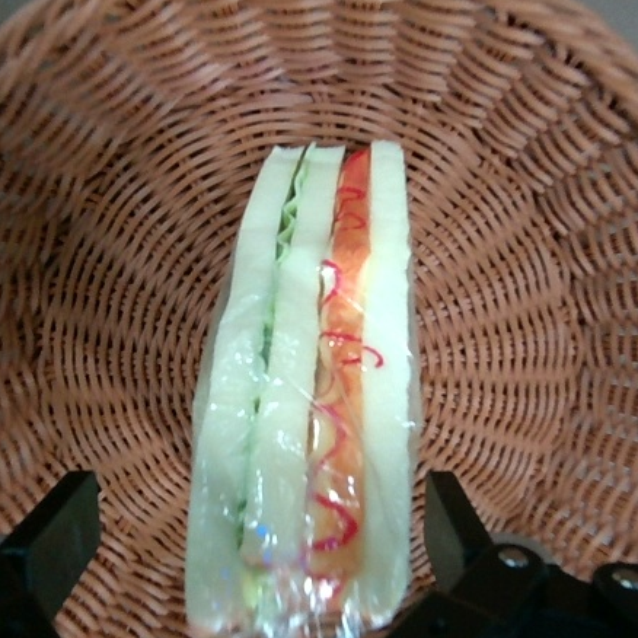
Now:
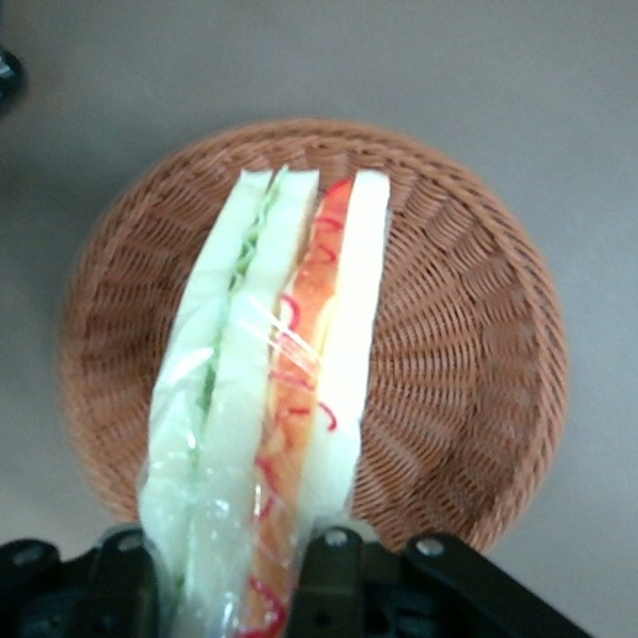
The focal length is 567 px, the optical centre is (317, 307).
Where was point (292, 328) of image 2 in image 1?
moved
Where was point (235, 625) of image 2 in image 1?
moved
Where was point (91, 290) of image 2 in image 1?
out of view
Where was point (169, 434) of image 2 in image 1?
moved
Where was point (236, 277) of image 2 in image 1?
moved
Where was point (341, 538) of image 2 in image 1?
on the gripper
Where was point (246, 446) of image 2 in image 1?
moved
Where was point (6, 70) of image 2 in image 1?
out of view
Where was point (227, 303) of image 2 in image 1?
moved
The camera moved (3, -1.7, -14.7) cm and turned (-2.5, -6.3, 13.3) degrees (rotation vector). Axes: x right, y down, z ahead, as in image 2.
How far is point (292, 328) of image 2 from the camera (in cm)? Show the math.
In image 1: it moved, so can't triangulate
Depth by eye ≈ 14.0 cm
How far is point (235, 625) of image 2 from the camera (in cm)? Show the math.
In image 1: it moved, so can't triangulate
Depth by eye ≈ 10.9 cm
